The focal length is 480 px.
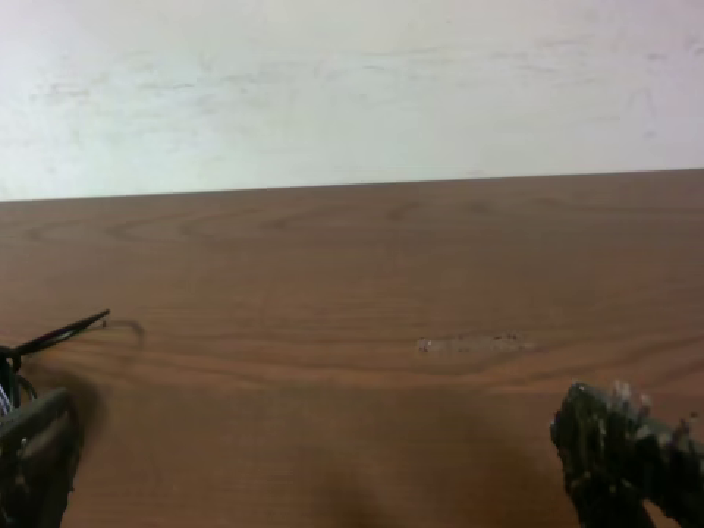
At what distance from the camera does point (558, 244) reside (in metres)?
0.462

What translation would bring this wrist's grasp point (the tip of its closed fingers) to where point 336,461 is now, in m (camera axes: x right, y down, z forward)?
(-0.001, 0.081, 0.183)

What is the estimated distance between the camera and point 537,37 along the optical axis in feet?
1.658

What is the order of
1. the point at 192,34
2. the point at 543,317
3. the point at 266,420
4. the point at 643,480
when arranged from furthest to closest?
the point at 192,34
the point at 543,317
the point at 266,420
the point at 643,480

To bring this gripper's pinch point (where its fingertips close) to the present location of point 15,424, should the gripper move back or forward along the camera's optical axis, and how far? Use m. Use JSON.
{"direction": "back", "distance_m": 0.022}

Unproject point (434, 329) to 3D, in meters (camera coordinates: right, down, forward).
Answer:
(0.062, 0.050, 0.371)

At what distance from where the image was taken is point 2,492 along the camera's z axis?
67 millimetres

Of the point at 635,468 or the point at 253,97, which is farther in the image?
the point at 253,97

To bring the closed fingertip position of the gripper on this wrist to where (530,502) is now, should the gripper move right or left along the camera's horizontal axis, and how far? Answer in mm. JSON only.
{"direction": "right", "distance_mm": 100}

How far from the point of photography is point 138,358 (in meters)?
0.360

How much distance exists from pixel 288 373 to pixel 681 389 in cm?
25.1

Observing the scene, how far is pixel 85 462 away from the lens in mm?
283

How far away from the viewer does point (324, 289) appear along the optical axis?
42.2 cm

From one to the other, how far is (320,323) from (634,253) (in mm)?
287

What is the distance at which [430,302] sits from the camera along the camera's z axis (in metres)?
0.399

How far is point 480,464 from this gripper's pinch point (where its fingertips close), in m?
0.211

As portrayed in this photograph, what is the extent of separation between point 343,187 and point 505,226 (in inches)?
7.99

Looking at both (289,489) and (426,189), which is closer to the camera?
(289,489)

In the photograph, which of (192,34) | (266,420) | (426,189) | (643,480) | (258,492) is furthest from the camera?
(426,189)

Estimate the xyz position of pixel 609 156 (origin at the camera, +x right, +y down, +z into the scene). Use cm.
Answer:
(29.4, -12.4, 57.0)

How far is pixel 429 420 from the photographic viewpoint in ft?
0.983

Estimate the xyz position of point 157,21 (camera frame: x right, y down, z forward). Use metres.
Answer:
(-0.214, -0.268, 0.503)

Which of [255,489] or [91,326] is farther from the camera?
[91,326]

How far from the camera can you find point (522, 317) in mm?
377

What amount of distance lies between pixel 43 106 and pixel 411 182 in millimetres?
471

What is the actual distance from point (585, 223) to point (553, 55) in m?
0.182

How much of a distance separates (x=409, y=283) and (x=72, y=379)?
283mm
